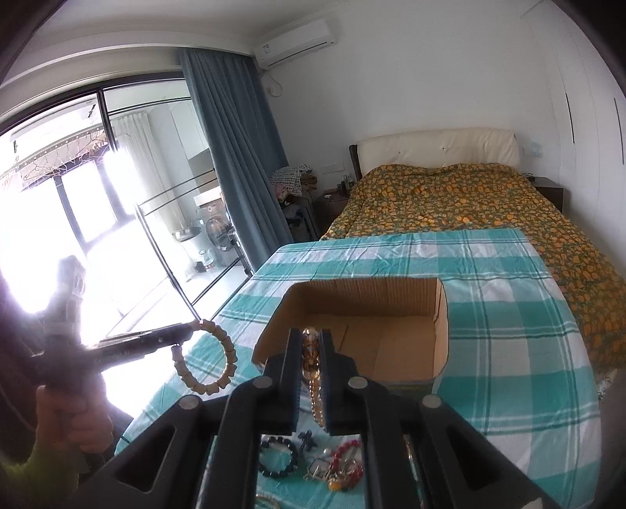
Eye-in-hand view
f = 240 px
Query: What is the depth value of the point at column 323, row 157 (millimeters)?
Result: 2438 millimeters
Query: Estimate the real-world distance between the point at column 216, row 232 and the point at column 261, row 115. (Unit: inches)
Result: 54.8 inches
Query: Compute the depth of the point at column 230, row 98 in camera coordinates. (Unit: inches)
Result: 63.1 inches
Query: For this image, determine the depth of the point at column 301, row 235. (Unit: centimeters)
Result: 245.6 centimeters
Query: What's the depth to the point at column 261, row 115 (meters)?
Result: 2.170 meters
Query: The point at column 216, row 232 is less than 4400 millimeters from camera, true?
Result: Yep
